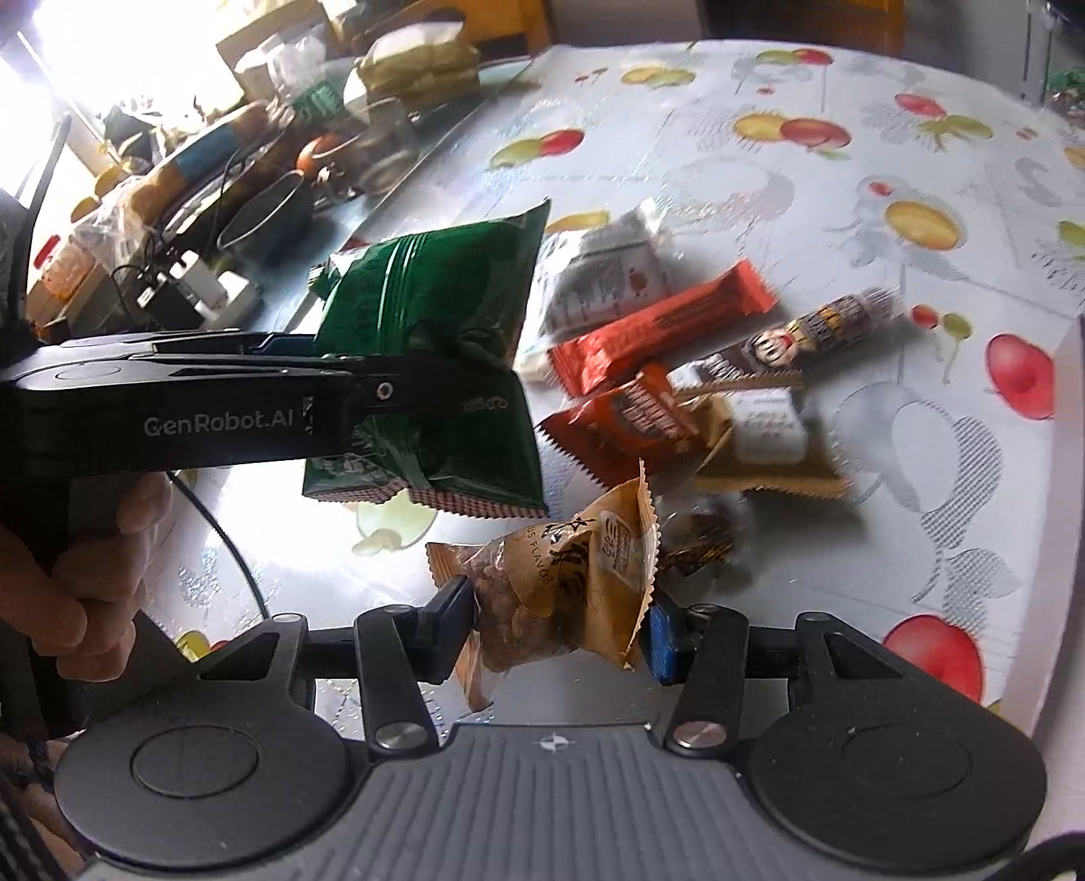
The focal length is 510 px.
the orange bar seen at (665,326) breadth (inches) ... 1
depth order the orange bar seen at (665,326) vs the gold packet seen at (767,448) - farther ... orange bar
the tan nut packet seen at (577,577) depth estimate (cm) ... 13
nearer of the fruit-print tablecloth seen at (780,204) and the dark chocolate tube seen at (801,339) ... dark chocolate tube
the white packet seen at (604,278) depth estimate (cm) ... 26
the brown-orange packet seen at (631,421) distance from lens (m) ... 0.21
